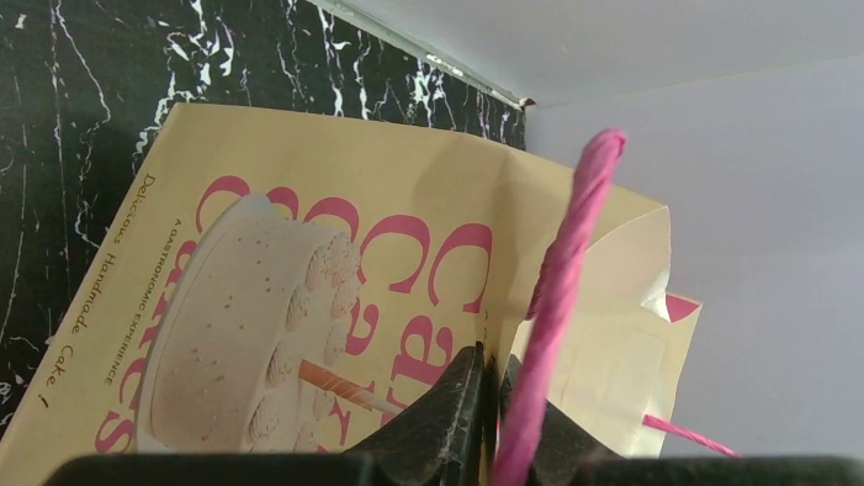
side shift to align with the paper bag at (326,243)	left 57 millimetres
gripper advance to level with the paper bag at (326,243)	49 millimetres
